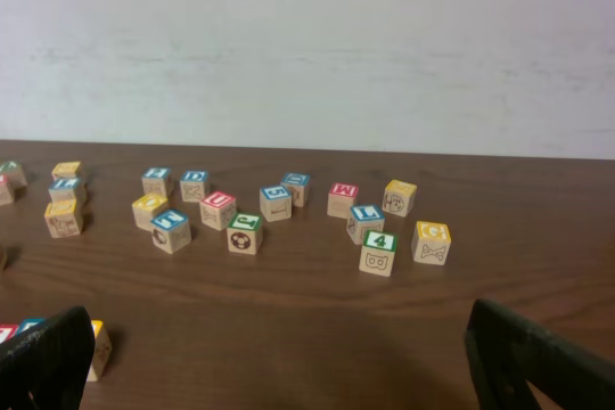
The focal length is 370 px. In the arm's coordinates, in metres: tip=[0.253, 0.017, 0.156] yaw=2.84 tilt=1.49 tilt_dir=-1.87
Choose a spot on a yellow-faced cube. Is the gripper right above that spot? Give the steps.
Yellow-faced cube: pixel (97, 349)
Where the gripper would land: below the image
Error right in the image ≈ -0.042 m
Error up in the image ≈ -0.005 m, ignoring height (the point only appears above the landing spot because of the viewpoint)
Image right, in the arm's axes = (cos(yaw), sin(yaw)) = (cos(2.84), sin(2.84)) = (-0.955, 0.297)
Image up, in the arm's axes = (-sin(yaw), cos(yaw)) = (-0.297, -0.955)
Move = error right × image right + error up × image up = -0.042 × (-0.955, 0.297) + (-0.005) × (-0.297, -0.955) = (0.042, -0.008) m
Target = tip + move = (0.253, 0.017) + (0.042, -0.008) = (0.295, 0.009) m
Distance to move = √(0.042² + (-0.008)²) = 0.043 m
Lined up (within 0.02 m)? 0.043 ≥ 0.02, so no
